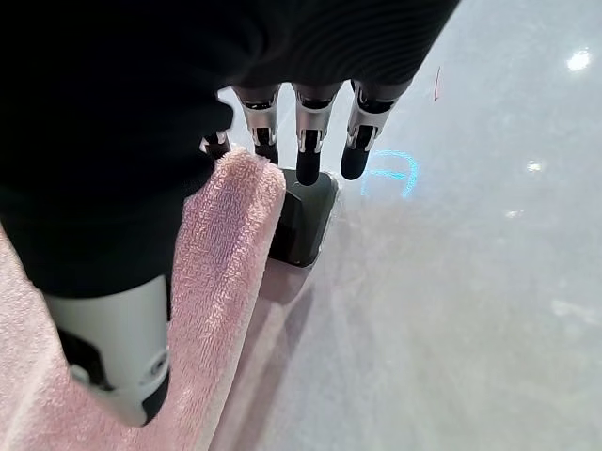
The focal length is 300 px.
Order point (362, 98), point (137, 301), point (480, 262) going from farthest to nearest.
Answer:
1. point (480, 262)
2. point (362, 98)
3. point (137, 301)

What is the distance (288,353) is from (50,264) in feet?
0.557

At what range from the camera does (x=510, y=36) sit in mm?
196

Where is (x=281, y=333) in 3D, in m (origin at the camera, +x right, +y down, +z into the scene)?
(-0.003, 0.065, 0.206)

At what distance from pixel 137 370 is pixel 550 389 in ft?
0.575

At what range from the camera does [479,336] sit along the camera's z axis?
0.513 ft

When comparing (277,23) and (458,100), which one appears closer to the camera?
(277,23)

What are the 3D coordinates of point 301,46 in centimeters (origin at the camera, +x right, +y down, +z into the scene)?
(0.4, -4.8, 7.4)

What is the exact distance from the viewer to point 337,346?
0.614 feet

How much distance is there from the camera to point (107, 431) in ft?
0.450

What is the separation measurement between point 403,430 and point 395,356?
0.121 ft

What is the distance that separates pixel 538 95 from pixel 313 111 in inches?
5.61

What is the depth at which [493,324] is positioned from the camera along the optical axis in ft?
0.508

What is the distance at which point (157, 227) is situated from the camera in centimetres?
5.7

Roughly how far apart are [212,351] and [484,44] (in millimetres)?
260

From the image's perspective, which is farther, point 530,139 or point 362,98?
point 530,139

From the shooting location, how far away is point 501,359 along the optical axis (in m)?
0.149

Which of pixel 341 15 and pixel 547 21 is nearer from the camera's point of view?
pixel 341 15

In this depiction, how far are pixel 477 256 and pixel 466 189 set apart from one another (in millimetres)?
42

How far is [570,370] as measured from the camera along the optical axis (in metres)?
0.135

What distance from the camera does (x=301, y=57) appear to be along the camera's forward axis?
0.258 ft

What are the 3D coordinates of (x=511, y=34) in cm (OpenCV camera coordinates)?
(14.9, -13.6, 19.6)

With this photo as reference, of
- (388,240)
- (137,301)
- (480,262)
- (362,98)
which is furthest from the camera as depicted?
(388,240)
